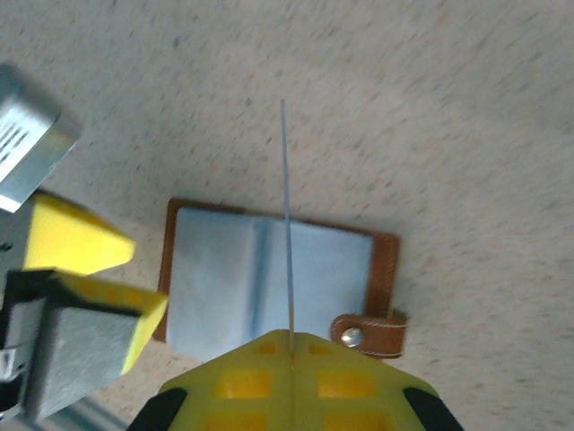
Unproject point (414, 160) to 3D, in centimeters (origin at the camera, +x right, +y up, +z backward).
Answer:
(7.3, 3.4, -20.2)

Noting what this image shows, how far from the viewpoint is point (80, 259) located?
20.4 centimetres

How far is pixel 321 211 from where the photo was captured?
219 millimetres

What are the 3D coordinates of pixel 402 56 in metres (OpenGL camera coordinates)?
(0.066, 0.094, -0.201)

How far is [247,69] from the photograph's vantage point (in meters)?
0.23

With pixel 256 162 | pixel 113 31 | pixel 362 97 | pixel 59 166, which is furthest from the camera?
pixel 59 166

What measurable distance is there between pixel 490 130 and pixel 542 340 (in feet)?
0.38

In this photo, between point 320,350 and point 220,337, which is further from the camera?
point 220,337

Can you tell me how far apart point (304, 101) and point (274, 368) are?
0.18m

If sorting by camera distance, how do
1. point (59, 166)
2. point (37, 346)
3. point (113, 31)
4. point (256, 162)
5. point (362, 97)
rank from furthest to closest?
1. point (59, 166)
2. point (113, 31)
3. point (256, 162)
4. point (362, 97)
5. point (37, 346)

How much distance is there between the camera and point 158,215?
0.837 ft

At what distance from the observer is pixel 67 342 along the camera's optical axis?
13.4 cm

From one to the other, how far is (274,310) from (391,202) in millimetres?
96

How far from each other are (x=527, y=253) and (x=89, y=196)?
0.30 meters

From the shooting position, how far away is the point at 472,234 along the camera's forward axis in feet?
0.64

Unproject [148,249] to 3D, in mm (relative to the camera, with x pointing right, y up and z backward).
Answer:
(-103, -22, -259)

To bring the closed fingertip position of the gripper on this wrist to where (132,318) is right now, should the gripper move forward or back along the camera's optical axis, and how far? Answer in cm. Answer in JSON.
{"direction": "forward", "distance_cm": 5.6}

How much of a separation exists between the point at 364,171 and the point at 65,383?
0.592ft

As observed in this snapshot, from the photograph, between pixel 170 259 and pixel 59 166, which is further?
pixel 59 166

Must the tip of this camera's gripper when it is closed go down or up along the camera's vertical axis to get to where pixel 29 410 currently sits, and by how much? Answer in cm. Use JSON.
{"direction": "down", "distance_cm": 4.3}

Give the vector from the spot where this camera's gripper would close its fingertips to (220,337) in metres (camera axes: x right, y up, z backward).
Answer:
(-0.045, -0.041, -0.133)

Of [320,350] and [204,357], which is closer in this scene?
[320,350]

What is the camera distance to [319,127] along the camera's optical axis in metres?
0.22

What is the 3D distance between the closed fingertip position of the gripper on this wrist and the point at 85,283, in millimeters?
103

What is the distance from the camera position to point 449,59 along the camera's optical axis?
0.637 feet

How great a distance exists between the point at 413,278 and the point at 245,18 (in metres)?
0.20

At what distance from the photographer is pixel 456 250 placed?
197mm
